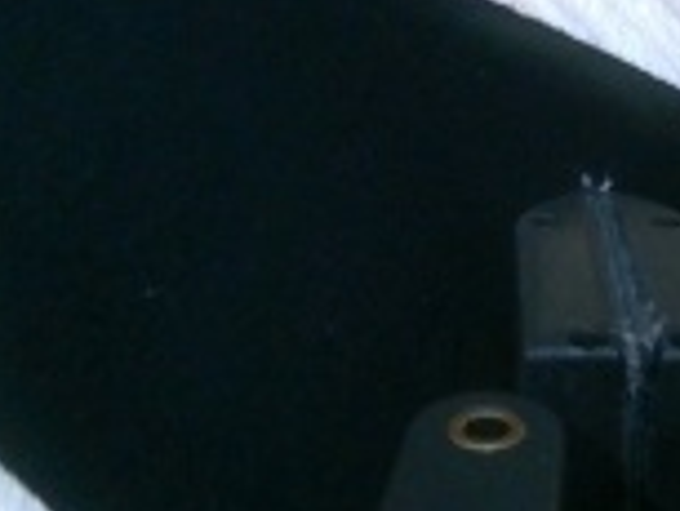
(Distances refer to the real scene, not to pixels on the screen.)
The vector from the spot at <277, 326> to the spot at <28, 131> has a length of 38 millimeters.
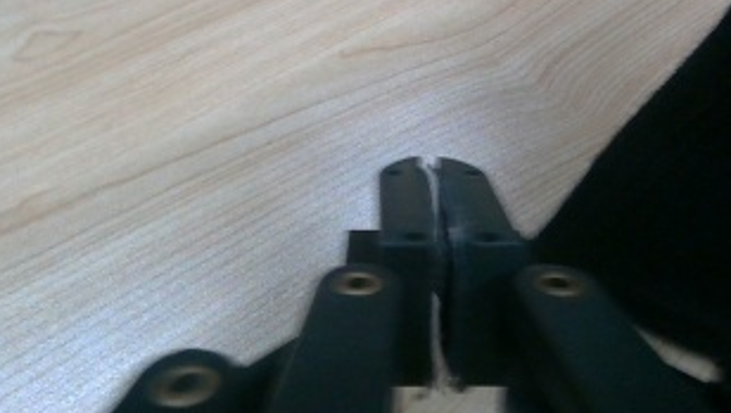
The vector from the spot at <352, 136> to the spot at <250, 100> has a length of 35 millimeters.
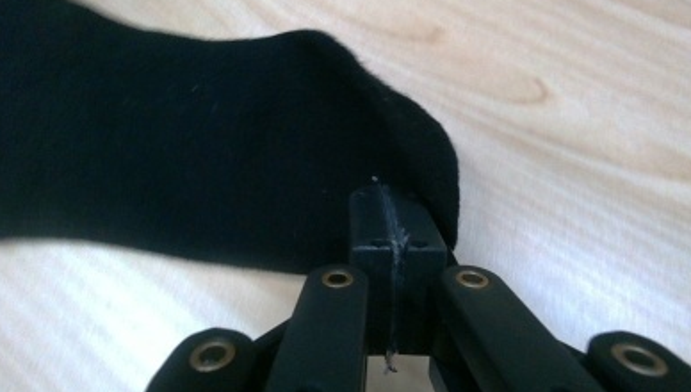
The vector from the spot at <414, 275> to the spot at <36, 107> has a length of 122 millimeters.
